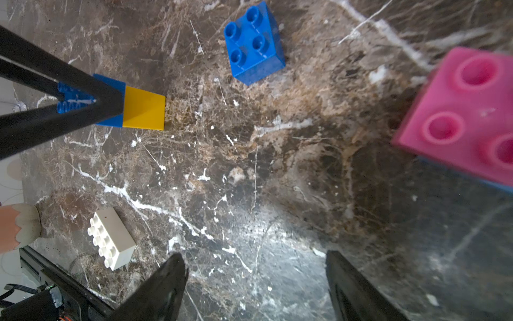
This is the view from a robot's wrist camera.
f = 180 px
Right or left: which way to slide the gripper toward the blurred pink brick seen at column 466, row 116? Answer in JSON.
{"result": "right"}
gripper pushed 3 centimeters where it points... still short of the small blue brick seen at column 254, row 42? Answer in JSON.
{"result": true}
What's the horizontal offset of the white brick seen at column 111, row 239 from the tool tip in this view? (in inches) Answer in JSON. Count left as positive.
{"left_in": 6.7}
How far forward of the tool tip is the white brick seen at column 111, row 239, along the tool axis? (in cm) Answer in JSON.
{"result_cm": 8.6}
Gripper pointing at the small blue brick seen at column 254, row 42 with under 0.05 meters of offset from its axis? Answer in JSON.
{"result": false}
